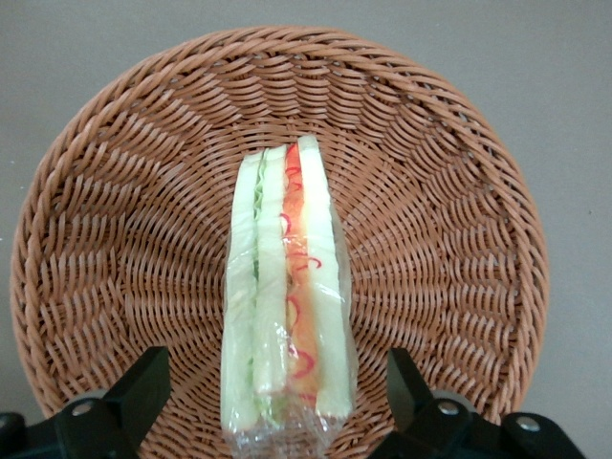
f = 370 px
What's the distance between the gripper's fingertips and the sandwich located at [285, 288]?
34 mm.

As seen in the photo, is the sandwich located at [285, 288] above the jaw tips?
Yes.

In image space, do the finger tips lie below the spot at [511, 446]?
No.

